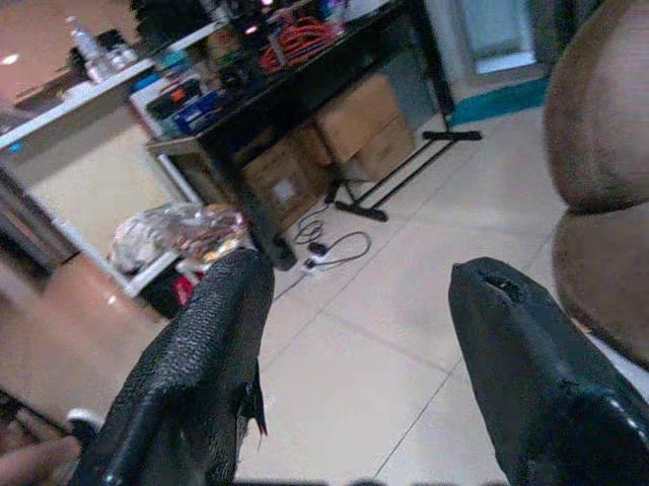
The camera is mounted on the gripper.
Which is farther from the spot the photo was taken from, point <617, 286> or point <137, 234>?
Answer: point <137, 234>
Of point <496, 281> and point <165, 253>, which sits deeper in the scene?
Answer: point <165, 253>
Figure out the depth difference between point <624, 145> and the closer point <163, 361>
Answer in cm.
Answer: roughly 63.8cm
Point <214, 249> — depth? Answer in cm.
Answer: roughly 162.0cm
